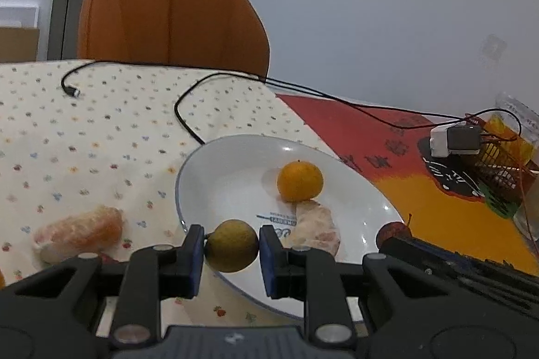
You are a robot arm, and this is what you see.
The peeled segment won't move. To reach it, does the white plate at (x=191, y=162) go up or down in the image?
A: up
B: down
B
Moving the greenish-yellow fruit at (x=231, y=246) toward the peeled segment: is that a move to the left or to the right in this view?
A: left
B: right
B
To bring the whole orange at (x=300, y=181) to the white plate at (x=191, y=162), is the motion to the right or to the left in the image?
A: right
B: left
B
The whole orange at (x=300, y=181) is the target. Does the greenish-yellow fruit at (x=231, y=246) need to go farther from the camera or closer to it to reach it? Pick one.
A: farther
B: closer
A
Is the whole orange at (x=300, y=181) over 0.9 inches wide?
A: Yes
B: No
A
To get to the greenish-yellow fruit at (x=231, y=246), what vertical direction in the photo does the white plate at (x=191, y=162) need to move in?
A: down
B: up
A
